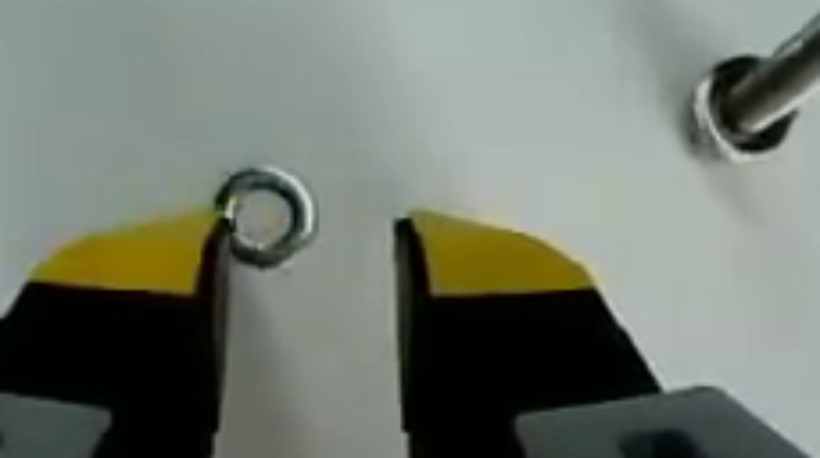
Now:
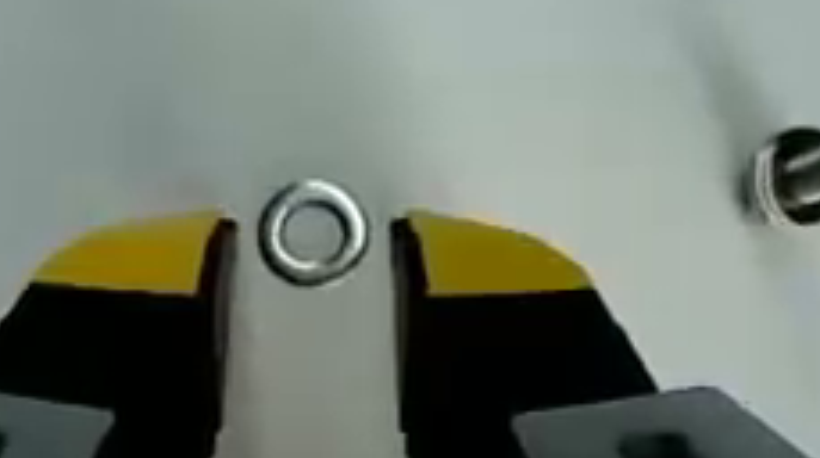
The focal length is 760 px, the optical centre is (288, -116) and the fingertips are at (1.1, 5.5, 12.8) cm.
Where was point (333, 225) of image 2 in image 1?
[282, 206]
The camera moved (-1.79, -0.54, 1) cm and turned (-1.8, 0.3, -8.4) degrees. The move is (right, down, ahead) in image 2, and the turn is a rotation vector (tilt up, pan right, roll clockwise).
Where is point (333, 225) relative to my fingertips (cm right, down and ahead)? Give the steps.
Same point in image 1: (282, 206)
Lens distortion: significant, but it mostly cancels in the depth
With the camera's turn undone = (282, 206) rotated by (1.8, -0.3, 8.4) degrees = (233, 174)
Parallax in x = 233 - 333 = -100 px
Pixels from centre = 233 - 288 = -55 px
Depth = (focal length * move right - pixels from centre * move ahead) / parallax = (760 * (-1.79) - (-55) * 1) / (-100) = (-1360.4 - (-55)) / (-100) = -1305.4 / (-100) = 13.1 cm
Right of the camera: about 0.8 cm
Down from the camera: about 6.3 cm
From the fingertips = (right, down, depth) - fingertips = (0.8, 6.3, 13.1) - (1.1, 5.5, 12.8) = (-0.3, 0.8, 0.3) cm
Is that point where the fingertips would close? yes
